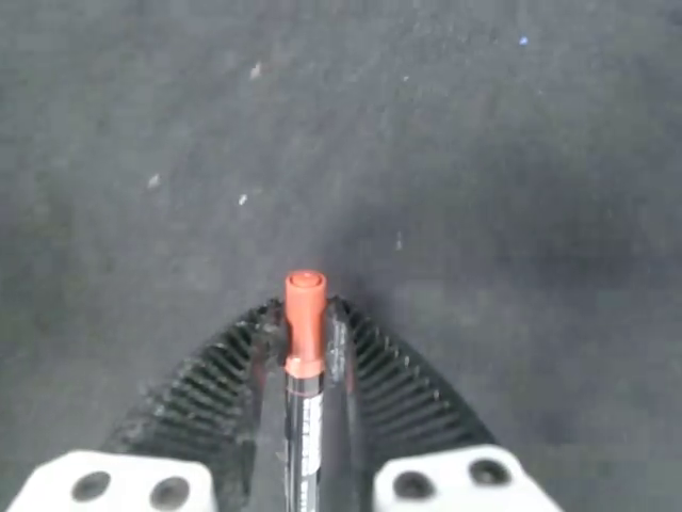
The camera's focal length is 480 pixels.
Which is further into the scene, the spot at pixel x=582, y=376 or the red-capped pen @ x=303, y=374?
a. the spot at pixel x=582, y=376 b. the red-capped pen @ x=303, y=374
a
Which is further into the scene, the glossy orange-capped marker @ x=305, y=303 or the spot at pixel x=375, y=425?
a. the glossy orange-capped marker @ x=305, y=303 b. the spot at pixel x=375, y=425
a
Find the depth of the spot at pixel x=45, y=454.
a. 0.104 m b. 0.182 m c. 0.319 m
b
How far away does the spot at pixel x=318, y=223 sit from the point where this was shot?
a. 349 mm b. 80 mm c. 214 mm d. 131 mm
d
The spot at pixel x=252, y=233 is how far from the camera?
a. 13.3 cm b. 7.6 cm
a
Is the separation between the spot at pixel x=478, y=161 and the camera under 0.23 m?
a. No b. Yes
b
